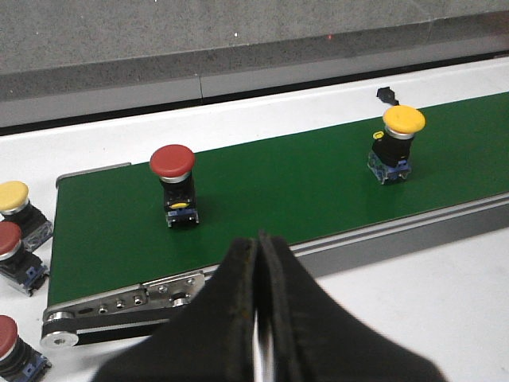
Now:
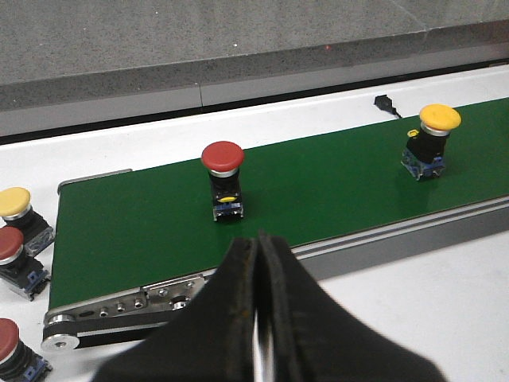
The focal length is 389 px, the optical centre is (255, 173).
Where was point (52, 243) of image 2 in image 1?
[50, 238]
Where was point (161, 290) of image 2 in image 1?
[161, 287]
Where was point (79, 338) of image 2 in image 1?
[79, 335]
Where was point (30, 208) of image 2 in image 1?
[28, 203]
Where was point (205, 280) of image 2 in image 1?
[205, 277]
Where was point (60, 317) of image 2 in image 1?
[59, 314]
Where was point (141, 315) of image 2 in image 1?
[141, 312]
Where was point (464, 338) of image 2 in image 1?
[465, 336]
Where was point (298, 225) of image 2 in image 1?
[299, 221]
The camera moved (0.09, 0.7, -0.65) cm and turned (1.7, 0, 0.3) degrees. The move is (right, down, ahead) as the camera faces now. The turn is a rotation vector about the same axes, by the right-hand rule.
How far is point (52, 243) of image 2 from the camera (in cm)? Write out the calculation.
In image 1: (50, 238)
Lens distortion: small
Corrected for the turn = (50, 238) rotated by (-1.7, 0, -0.3) degrees = (49, 251)
Parallax in y = 251 - 243 = 8 px, too small to triangulate
Depth by eye ~ 46.0 cm
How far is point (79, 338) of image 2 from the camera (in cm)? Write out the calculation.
In image 1: (79, 335)
Lens distortion: small
Corrected for the turn = (79, 335) rotated by (-1.7, 0, -0.3) degrees = (78, 350)
Parallax in y = 350 - 338 = 12 px
Pixels from centre = 350 - 173 = 177 px
Depth = (focal length * move down - pixels from centre * move ahead) / parallax = (389 * 0.7 - 177 * (-0.65)) / 12 = (272.3 - (-115.05)) / 12 = 387.35 / 12 = 32.3 cm
